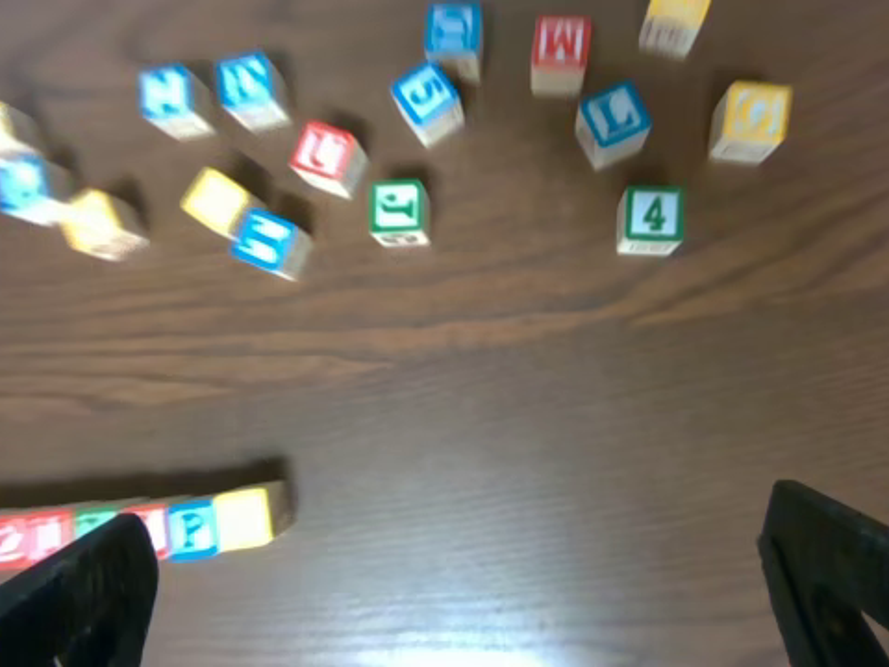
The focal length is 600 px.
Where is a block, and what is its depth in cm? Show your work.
Position in the image: (613, 128)
Edge pixels: (597, 95), (628, 156)
Apparent size = sqrt((628 - 597)^2 + (156 - 95)^2) = 68 px
Physical size ≈ 3.8 cm
Distance = focal length * physical size / apparent size = 600 * 3.8 / 68 = 33.5 cm
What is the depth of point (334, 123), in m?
0.382
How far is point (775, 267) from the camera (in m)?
0.335
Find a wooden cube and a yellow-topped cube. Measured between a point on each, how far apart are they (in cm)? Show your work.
Wooden cube: pixel (563, 30), depth ≈ 33.5 cm
Yellow-topped cube: pixel (217, 201), depth ≈ 35.5 cm
Gap in the image plane ≈ 22.1 cm
Depth gap = 35.5 - 33.5 = 2.0 cm
Total distance = sqrt(gap in the image plane^2 + depth gap^2) = sqrt(22.1^2 + 2.0^2) = 22.2 cm
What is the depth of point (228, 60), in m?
0.397
